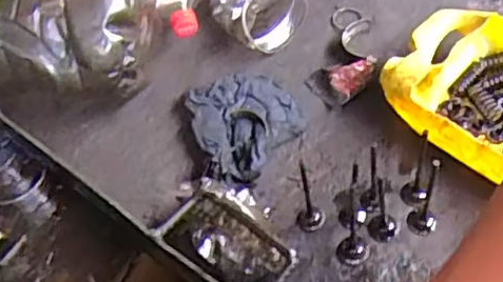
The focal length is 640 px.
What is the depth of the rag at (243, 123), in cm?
73.7
